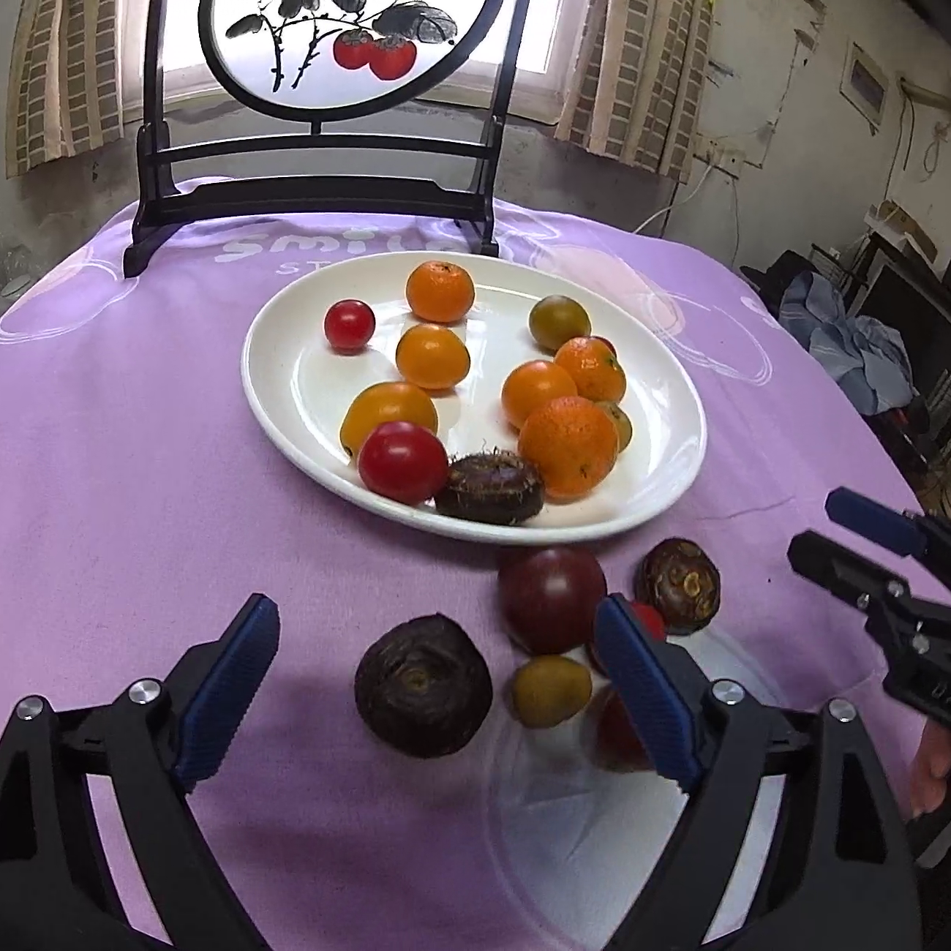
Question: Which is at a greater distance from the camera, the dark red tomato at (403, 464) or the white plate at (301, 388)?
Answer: white plate

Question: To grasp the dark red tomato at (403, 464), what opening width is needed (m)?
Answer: 0.03

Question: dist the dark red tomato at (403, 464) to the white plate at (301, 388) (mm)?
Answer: 105

